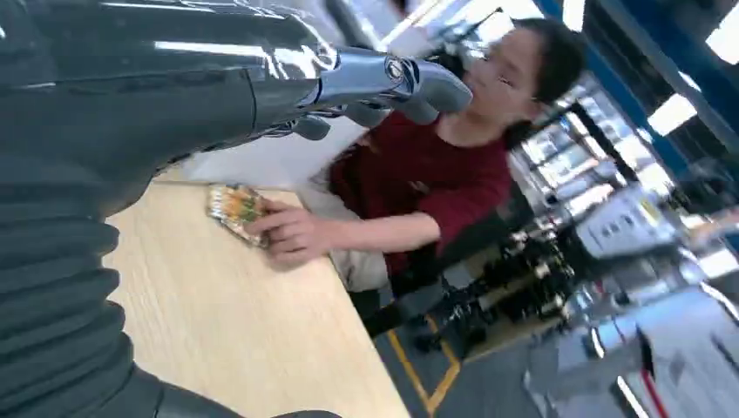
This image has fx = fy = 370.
Q1. At what distance from the camera does the card at 235,207 appear? Report lengths in inches.
A1. Approximately 19.2 in.

Q2. distance from camera to pixel 250,325? Report lengths in inches.
A2. About 16.3 in.

Q3. Distance of pixel 477,165 from the lens? Report lengths in inches.
A3. The depth is 31.4 in.

Q4. For my depth test, please say which of pixel 301,362 and pixel 182,333 is the farther object.
A4. Farther: pixel 301,362

